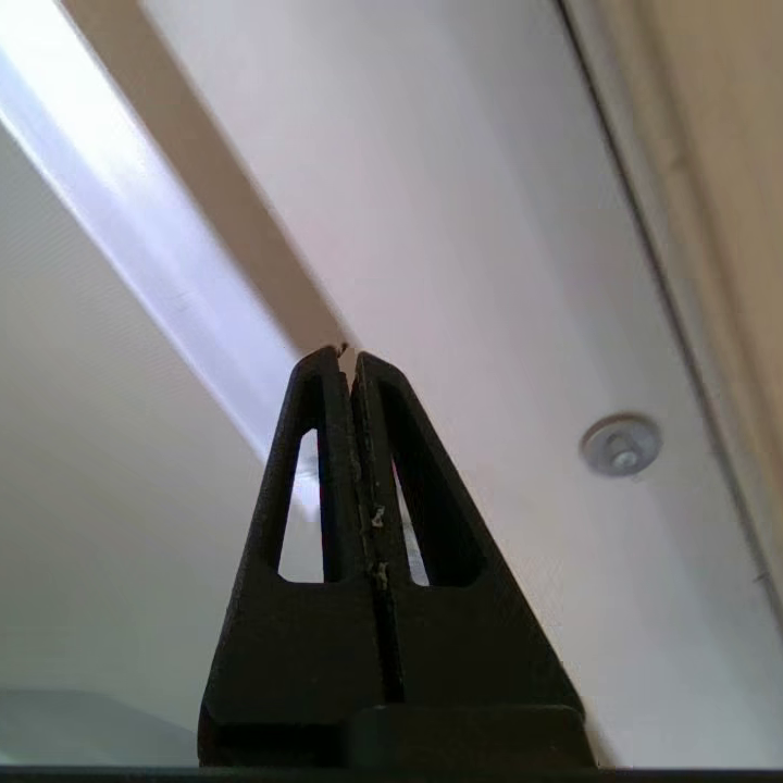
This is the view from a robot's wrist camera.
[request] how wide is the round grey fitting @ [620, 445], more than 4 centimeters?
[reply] yes
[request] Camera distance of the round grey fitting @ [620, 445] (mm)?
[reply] 503 millimeters.
